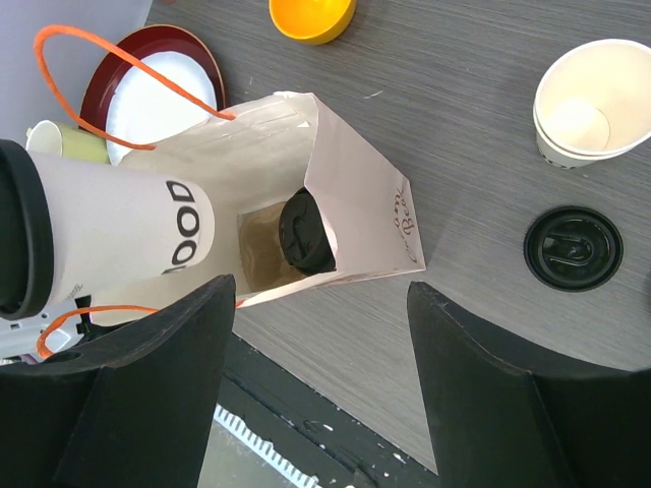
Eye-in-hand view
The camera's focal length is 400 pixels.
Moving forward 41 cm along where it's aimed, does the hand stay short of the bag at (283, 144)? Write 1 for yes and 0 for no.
0
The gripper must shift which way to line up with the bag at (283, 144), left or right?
left
